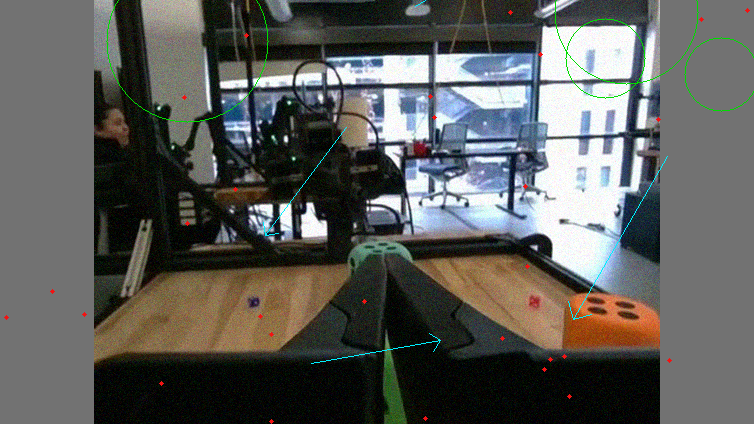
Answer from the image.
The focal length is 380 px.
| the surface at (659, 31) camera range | 15 feet |
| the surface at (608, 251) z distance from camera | 11 feet |
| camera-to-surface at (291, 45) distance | 15 feet |
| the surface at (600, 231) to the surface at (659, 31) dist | 8 feet |
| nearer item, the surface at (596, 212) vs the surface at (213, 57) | the surface at (213, 57) |
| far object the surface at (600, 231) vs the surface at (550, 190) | the surface at (550, 190) |
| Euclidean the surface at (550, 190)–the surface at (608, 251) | 6 feet |
